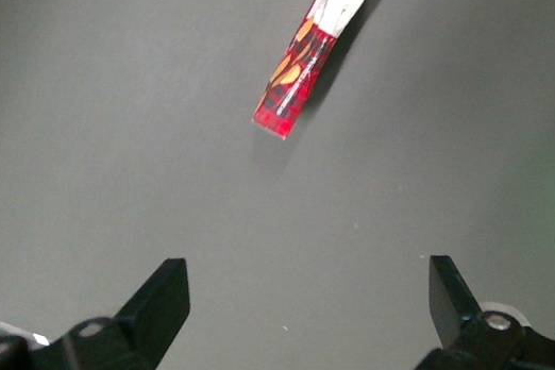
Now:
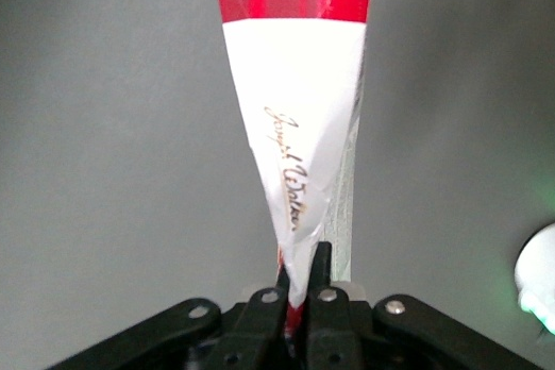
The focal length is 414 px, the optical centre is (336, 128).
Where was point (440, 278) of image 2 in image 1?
[521, 187]
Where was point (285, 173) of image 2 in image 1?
moved
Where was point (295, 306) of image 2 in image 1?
on the gripper
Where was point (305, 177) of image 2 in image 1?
moved
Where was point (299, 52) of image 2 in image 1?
out of view
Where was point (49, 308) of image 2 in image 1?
[86, 195]
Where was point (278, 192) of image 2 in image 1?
moved
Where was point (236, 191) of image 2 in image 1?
hidden
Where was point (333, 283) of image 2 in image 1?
on the gripper
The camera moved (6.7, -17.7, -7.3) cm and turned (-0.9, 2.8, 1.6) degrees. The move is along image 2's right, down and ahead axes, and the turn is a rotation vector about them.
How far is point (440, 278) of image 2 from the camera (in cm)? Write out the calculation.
Match in image 1: (521, 187)
Lens distortion: small
With the camera's turn undone = (521, 187) rotated by (0.9, -2.8, -1.6) degrees = (498, 174)
Parallax in y = 174 - 278 = -104 px
Pixels from centre = 174 - 128 = 46 px
Depth = (focal length * move down - pixels from centre * move ahead) / parallax = (414 * (-17.7) - 46 * (-7.3)) / (-104) = (-7327.8 - (-335.8)) / (-104) = -6992 / (-104) = 67.2 cm
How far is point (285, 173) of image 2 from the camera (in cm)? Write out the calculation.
Match in image 1: it moved, so can't triangulate
Depth by eye: about 11.6 cm
